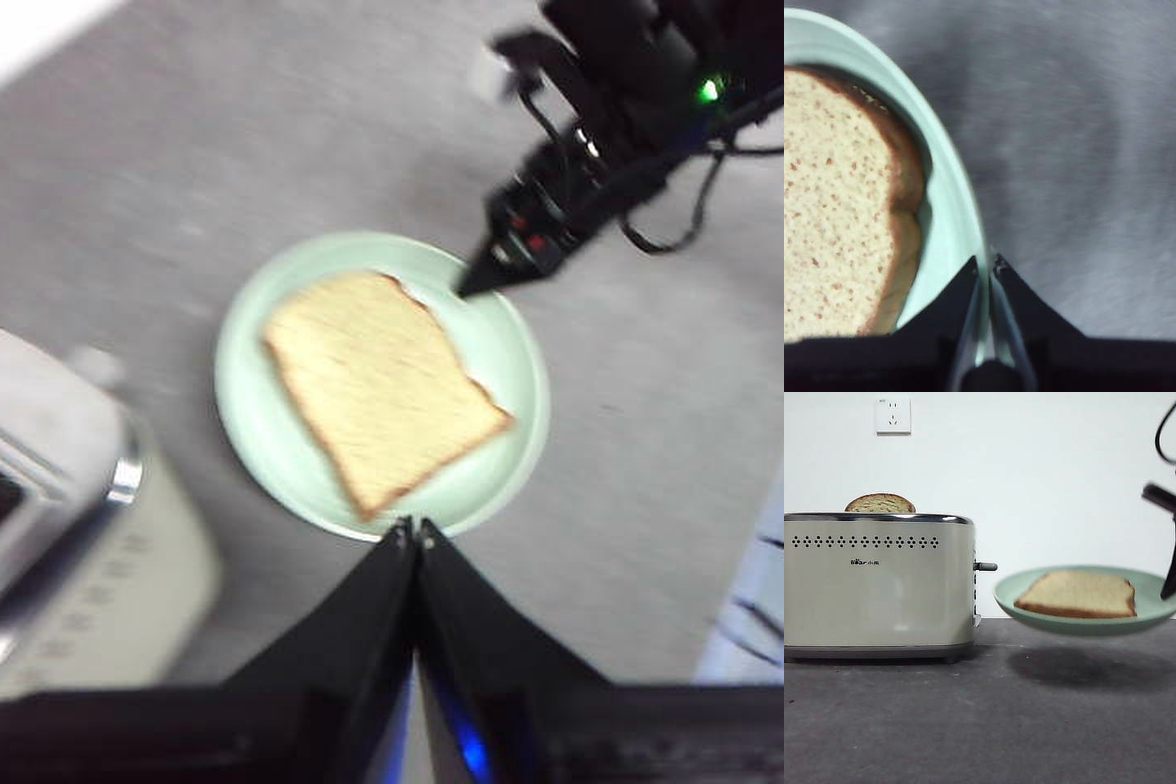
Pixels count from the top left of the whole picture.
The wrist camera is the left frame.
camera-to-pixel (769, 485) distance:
20.3 inches.
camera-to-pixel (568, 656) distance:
3.3 inches.
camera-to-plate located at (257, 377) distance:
20.0 inches.
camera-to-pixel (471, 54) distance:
29.8 inches.
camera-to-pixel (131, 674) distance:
16.0 inches.
